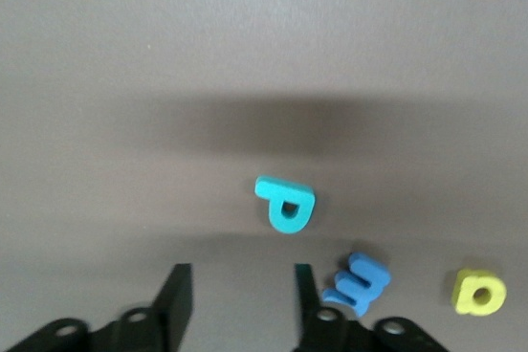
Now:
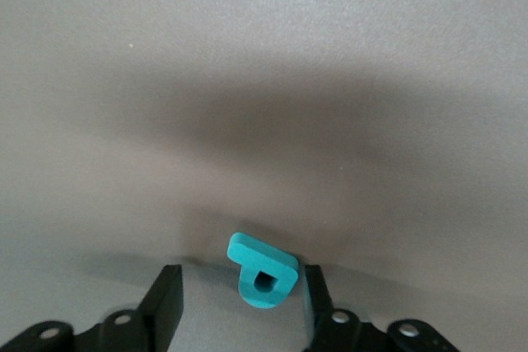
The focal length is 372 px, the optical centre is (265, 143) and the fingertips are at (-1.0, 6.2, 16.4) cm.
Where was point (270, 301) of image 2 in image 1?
[295, 225]
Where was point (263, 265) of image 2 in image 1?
[286, 196]
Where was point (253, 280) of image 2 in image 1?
[280, 209]
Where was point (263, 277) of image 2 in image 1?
[287, 205]
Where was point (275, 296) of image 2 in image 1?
[299, 220]
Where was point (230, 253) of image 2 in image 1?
[257, 190]
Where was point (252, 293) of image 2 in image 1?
[280, 222]
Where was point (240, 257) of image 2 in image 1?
[266, 193]
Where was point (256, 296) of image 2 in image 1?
[283, 221]
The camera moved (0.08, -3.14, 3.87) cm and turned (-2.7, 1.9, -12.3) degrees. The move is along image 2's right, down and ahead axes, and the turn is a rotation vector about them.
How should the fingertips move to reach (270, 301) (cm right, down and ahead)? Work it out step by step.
Match in image 1: (295, 225)
Lens distortion: small
With the camera's turn undone = (295, 225) rotated by (2.7, -1.9, 12.3) degrees = (266, 210)
Disparity in y = 210 - 301 = -91 px
Pixels from centre = 210 - 143 = 67 px
Depth = (focal length × move down - pixels from centre × move ahead) / disparity = (372 × (-3.14) - 67 × 3.87) / (-91) = (-1168.08 - 259.29) / (-91) = -1427.37 / (-91) = 15.7 cm
Right of the camera = (x - centre x) × depth / focal length = (270 - 265) × 15.7 / 372 = 0.2 cm
Down from the camera = (y - centre y) × depth / focal length = (301 - 143) × 15.7 / 372 = 6.7 cm
From the fingertips = (right, down, depth) - fingertips = (0.2, 6.7, 15.7) - (-1.0, 6.2, 16.4) = (1.2, 0.5, -0.7) cm
Is that point where the fingertips would close? yes
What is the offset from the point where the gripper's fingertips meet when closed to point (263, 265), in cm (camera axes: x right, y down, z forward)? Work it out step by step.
Match in image 1: (286, 196)
Lens distortion: small
With the camera's turn undone = (286, 196) rotated by (2.7, -1.9, 12.3) degrees = (264, 180)
Disparity in y = 180 - 265 = -85 px
Pixels from centre = 180 - 143 = 37 px
Depth = (focal length × move down - pixels from centre × move ahead) / disparity = (372 × (-3.14) - 37 × 3.87) / (-85) = (-1168.08 - 143.19) / (-85) = -1311.27 / (-85) = 15.4 cm
Right of the camera = (x - centre x) × depth / focal length = (263 - 265) × 15.4 / 372 = -0.1 cm
Down from the camera = (y - centre y) × depth / focal length = (265 - 143) × 15.4 / 372 = 5.1 cm
From the fingertips = (right, down, depth) - fingertips = (-0.1, 5.1, 15.4) - (-1.0, 6.2, 16.4) = (0.9, -1.1, -1.0) cm
Is that point where the fingertips would close? maybe
